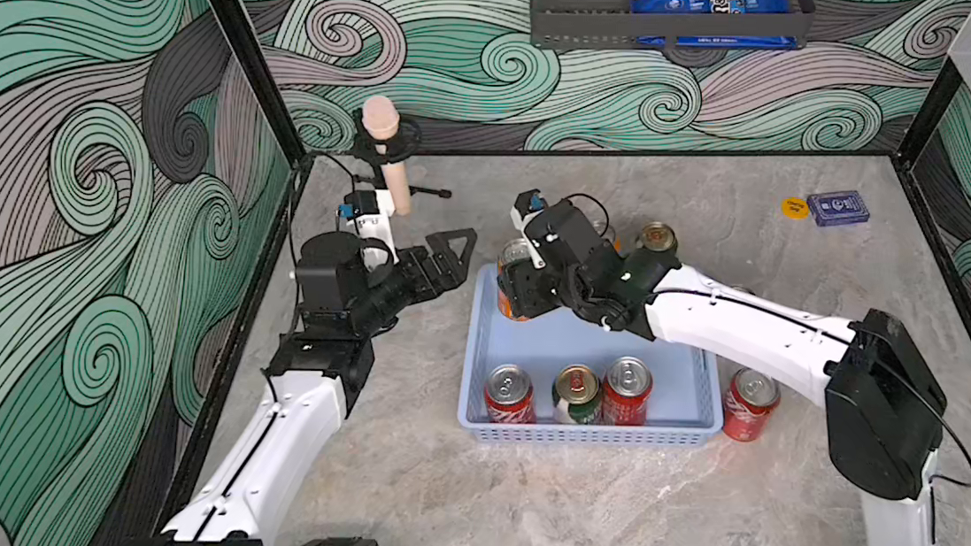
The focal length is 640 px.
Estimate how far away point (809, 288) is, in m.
1.05
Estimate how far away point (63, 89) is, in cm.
70.6
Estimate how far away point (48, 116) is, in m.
0.69
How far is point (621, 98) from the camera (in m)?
1.19
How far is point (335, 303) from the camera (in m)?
0.63
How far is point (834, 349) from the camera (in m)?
0.51
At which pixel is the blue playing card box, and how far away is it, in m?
(844, 206), 1.133 m
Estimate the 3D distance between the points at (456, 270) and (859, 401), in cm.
43.9
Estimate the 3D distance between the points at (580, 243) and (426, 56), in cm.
61.5
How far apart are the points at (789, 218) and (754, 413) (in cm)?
44.8
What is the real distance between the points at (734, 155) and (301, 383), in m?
0.91
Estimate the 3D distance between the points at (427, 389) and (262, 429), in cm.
42.9
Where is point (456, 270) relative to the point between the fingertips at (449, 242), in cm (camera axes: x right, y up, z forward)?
2.6, -2.7, -9.3
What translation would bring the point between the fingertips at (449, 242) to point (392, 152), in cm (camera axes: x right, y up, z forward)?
-10.1, 12.3, 9.8
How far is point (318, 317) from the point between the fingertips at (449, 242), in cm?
22.3
